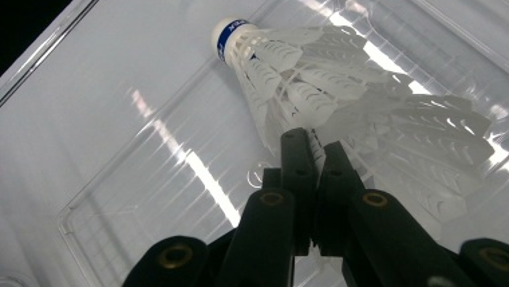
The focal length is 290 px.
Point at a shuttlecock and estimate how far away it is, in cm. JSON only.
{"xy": [417, 146], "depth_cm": 13.3}
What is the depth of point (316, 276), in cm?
14.9
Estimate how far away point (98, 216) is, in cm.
18.9
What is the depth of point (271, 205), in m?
0.071
